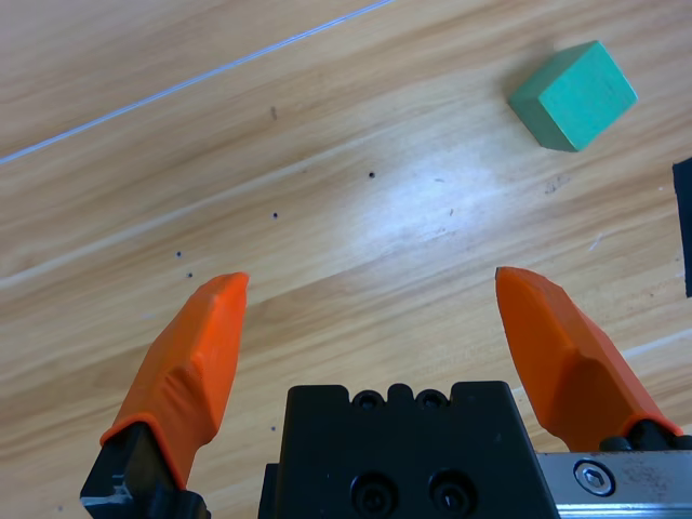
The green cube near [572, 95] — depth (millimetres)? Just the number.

222

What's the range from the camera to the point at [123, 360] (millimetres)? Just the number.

304

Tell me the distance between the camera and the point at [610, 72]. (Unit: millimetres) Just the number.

220

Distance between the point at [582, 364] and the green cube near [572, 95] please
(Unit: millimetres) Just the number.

182

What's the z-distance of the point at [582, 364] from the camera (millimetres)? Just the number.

94

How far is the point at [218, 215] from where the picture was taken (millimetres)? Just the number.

274

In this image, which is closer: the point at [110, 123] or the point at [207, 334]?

point at [207, 334]

